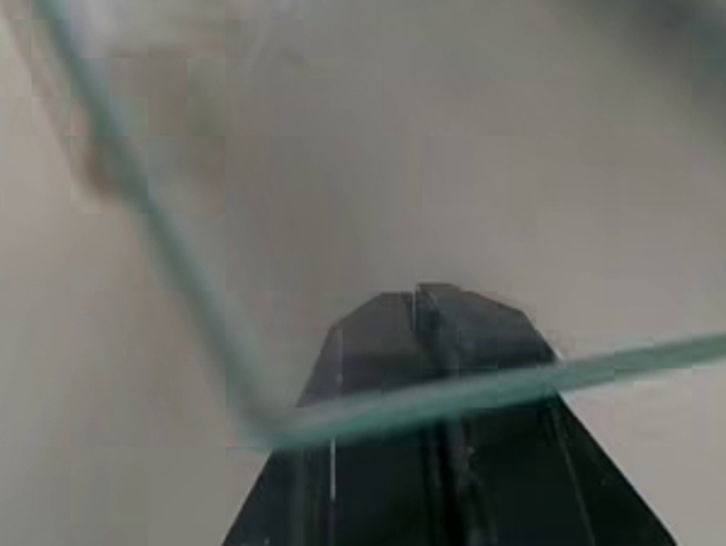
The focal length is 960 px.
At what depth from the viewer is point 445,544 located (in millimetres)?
64

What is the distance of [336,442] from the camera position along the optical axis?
0.230 feet

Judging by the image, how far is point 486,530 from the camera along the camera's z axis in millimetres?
63

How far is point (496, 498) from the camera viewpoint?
2.55 inches

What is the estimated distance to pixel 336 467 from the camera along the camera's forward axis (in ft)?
0.224

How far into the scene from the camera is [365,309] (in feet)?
0.298

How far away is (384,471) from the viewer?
2.67 inches

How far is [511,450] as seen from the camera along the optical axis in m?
0.068

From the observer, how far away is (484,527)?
63 millimetres
